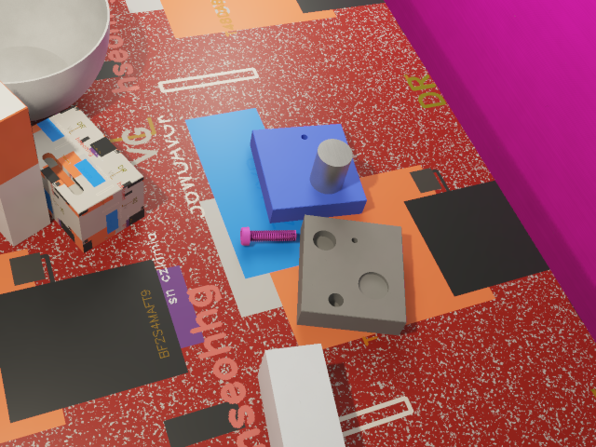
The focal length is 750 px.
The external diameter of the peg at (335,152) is 1.2 in.
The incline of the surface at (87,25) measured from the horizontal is 65°.
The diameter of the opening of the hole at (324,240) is 0.8 in.
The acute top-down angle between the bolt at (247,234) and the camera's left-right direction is 7°.
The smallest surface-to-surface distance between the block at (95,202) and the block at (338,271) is 5.3 in.
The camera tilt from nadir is 35°.
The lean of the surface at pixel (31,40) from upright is 44°.
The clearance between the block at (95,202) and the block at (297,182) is 4.2 in.
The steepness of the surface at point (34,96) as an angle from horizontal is 84°.
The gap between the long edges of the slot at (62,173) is 0.3 in.
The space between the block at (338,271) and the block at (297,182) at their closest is 0.4 in.
